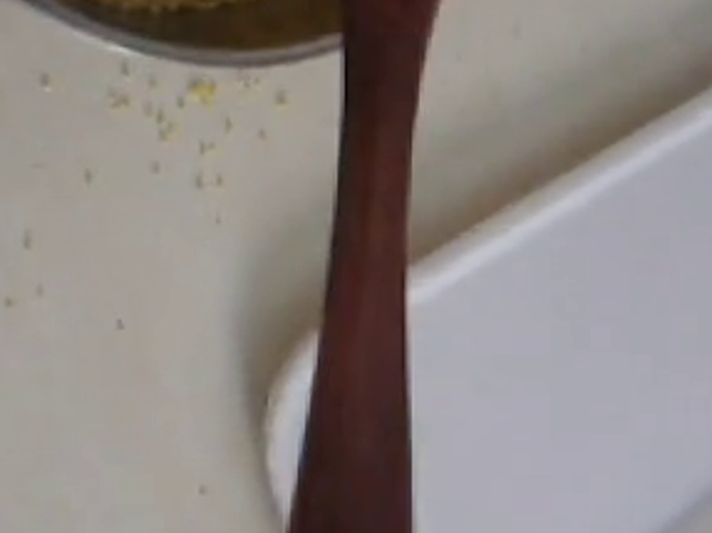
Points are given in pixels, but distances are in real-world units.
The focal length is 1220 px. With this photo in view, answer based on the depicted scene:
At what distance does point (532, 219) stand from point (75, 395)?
0.439 feet

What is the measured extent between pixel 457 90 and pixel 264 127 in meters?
0.060

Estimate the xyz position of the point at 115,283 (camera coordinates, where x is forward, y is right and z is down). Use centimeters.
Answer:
(26.8, -5.3, 0.4)

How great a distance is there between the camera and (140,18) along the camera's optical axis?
19.2cm

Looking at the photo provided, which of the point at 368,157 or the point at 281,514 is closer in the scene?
the point at 368,157

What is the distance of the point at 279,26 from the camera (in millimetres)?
203

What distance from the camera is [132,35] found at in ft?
0.588

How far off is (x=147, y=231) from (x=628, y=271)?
0.174 m

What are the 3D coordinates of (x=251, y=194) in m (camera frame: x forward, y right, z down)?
(0.284, -0.024, -0.017)

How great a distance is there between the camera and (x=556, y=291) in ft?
1.195

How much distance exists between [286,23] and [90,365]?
0.103m

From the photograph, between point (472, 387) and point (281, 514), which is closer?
point (281, 514)

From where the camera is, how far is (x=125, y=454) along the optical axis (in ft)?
0.935

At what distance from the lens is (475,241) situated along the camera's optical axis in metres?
0.323

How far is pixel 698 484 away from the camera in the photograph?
0.456 meters

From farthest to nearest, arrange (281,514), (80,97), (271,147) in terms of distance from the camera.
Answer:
(281,514)
(271,147)
(80,97)

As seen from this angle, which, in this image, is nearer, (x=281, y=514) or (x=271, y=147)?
(x=271, y=147)

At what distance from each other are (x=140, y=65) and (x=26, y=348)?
0.064 m

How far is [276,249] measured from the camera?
29.3cm

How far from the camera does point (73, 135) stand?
250 millimetres

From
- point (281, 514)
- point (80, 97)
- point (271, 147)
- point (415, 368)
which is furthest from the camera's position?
point (415, 368)

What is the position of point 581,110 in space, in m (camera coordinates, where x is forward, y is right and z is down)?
(0.347, 0.063, -0.044)

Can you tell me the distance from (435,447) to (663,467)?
0.122 metres
